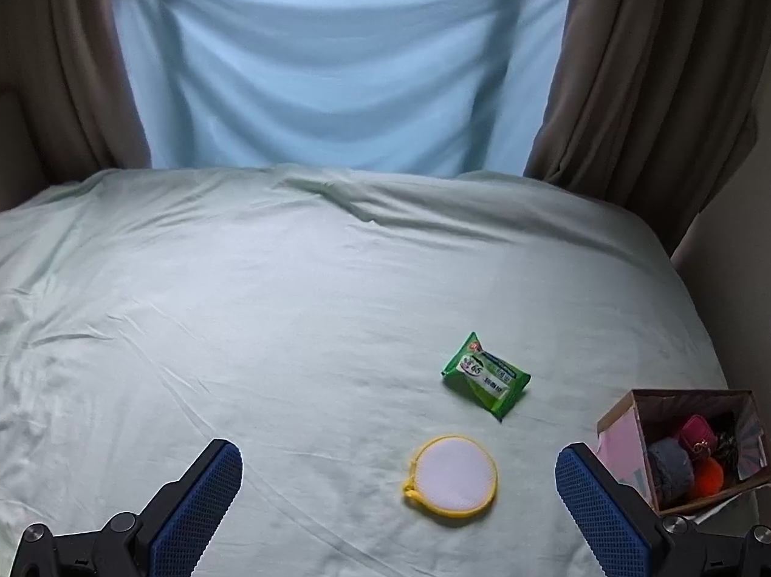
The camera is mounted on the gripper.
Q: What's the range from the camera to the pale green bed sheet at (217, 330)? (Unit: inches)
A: 19.6 inches
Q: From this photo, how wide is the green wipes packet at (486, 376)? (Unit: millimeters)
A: 65 millimeters
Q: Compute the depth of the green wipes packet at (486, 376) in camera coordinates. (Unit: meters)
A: 0.467 meters
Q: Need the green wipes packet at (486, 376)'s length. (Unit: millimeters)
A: 104 millimeters
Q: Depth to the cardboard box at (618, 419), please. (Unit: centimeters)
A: 41.9 centimeters
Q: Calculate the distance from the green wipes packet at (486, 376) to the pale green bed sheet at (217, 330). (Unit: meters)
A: 0.383 meters
